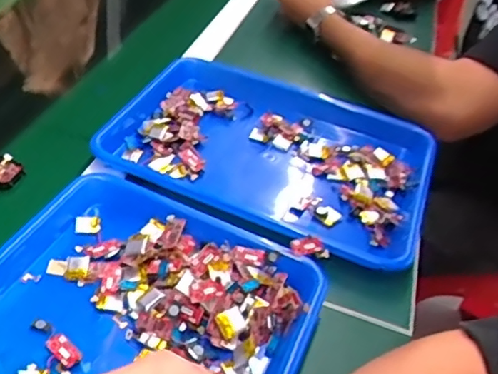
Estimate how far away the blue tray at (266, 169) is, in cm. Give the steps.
Endpoints: (101, 127), (419, 241)
Real span ≈ 38.5 cm
Span in pixels = √((419 - 101)² + (241 - 127)²) = 338 px
Focal length ≈ 560 px
Distance = focal length · real span / span in pixels = 560 · 38.5 / 338 = 63.8 cm
